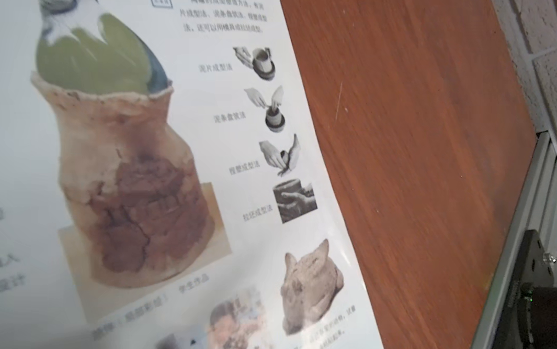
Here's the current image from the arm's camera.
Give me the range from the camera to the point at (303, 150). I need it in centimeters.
17.1
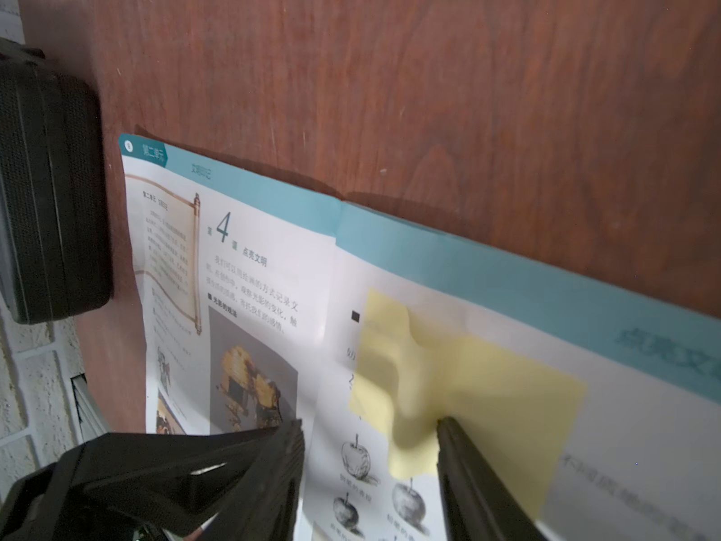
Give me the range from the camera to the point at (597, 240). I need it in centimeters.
6.6
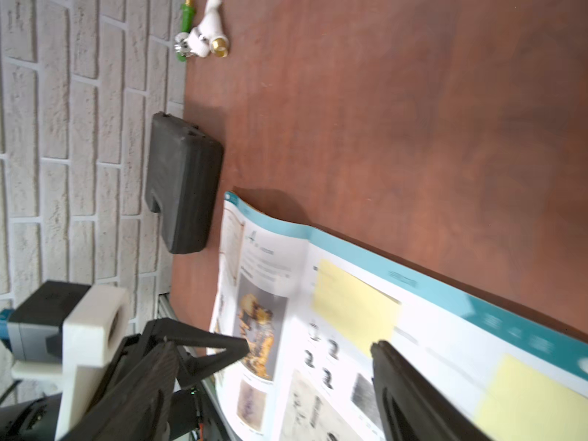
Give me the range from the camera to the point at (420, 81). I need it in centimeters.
17.7
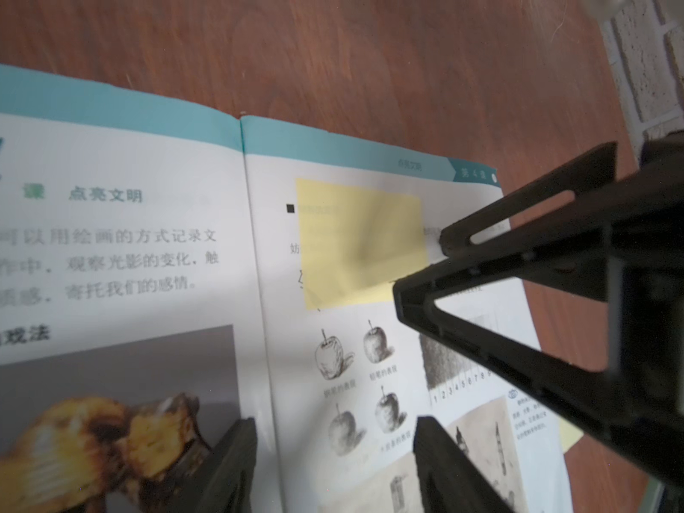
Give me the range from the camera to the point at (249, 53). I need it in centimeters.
12.3
